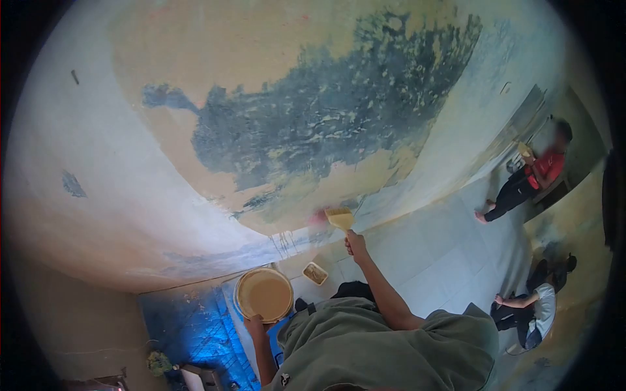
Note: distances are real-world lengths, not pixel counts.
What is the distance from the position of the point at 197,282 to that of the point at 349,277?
118.4 cm

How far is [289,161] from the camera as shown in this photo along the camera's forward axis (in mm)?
512

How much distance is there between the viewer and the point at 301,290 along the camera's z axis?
1326 millimetres

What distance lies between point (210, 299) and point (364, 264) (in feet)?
4.312

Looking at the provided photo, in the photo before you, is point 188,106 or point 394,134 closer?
point 188,106

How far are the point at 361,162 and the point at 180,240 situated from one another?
74.3cm

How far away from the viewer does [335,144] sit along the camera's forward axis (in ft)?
1.675

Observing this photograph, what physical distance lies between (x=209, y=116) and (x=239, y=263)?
3.498 ft

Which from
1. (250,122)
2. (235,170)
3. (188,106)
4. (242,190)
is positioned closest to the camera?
(188,106)

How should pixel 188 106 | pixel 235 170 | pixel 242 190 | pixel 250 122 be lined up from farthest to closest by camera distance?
pixel 242 190, pixel 235 170, pixel 250 122, pixel 188 106

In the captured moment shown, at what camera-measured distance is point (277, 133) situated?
1.352ft

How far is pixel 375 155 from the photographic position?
0.624 m

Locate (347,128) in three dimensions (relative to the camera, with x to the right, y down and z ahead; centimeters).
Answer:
(9.1, -17.7, 46.9)

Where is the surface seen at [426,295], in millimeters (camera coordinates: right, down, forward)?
(964, 796, 1322)

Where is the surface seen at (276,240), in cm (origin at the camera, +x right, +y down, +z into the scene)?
(-17.7, 20.8, 102.0)

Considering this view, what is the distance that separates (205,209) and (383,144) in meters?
0.588

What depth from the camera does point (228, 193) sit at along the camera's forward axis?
1.753ft

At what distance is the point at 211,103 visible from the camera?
28.7 centimetres

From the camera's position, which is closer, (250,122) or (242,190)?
(250,122)

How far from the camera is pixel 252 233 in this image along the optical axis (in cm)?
83.1

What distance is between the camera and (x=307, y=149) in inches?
19.44

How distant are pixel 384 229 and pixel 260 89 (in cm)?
158.5
